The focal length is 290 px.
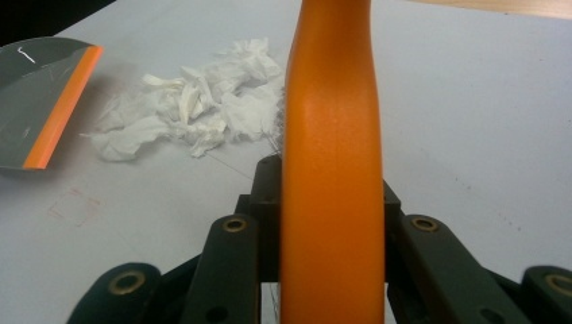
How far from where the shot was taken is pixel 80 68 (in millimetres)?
311

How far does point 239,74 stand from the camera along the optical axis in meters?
0.294

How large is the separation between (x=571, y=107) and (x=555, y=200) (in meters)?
0.090

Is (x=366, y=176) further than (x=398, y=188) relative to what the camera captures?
No

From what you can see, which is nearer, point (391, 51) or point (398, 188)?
point (398, 188)

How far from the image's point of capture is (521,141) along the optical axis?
0.691 ft

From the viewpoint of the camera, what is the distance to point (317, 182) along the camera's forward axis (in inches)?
2.80

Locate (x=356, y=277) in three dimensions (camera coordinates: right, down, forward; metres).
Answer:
(0.016, 0.026, 0.065)

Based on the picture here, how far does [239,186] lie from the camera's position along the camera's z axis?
0.755ft

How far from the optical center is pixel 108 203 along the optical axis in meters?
0.243

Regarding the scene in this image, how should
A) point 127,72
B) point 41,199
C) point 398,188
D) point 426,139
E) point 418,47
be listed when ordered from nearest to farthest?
1. point 398,188
2. point 426,139
3. point 41,199
4. point 418,47
5. point 127,72

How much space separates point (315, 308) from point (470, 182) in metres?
0.181

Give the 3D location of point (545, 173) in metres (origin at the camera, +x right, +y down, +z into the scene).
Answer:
(0.172, 0.008, 0.193)

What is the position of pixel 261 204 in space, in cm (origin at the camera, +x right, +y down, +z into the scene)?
(-0.7, 1.2, 8.0)

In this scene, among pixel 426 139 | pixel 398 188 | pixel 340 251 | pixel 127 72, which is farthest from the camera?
pixel 127 72

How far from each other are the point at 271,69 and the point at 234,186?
0.134 meters

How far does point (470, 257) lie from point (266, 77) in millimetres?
263

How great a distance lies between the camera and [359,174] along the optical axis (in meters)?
0.071

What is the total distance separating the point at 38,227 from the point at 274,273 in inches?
10.20

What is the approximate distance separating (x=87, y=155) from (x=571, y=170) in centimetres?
39.2

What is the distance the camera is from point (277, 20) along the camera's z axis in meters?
0.382

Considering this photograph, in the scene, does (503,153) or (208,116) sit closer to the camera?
(503,153)

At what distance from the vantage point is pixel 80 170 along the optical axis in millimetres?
273
